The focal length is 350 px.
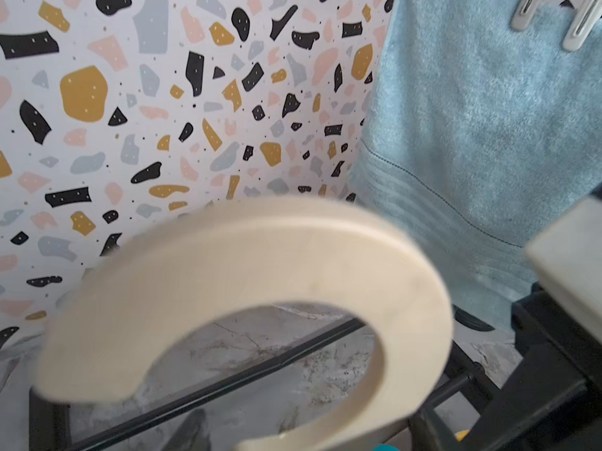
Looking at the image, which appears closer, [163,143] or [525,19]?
[525,19]

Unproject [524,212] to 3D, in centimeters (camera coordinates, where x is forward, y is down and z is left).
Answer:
(33.2, -1.1, -21.4)

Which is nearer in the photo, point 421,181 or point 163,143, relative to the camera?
point 421,181

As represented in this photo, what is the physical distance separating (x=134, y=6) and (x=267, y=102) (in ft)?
0.773

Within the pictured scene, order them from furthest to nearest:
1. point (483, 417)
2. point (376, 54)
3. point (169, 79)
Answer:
point (376, 54), point (169, 79), point (483, 417)

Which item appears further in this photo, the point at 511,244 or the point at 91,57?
the point at 91,57

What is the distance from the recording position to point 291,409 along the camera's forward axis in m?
0.513

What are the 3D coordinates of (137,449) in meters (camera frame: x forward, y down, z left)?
(0.459, 0.268, 0.209)

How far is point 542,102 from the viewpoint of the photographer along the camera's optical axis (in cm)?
29.9

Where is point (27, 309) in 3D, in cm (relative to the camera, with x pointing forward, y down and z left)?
(52.7, 11.5, 39.9)

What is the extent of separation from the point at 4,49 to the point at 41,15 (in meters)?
0.049

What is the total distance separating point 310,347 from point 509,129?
1.340ft

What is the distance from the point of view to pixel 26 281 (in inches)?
19.89

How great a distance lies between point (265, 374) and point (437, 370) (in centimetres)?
50.1

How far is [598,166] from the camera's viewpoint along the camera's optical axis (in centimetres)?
28.0

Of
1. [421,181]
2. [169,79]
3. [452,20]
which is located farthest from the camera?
[169,79]

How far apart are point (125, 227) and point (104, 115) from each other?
0.555 ft

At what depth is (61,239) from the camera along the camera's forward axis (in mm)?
506

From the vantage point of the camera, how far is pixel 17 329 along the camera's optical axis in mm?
532

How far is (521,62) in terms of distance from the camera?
297 mm

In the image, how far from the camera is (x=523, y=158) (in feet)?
1.049

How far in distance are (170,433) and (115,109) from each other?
40.8cm

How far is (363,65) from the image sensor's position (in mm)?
699
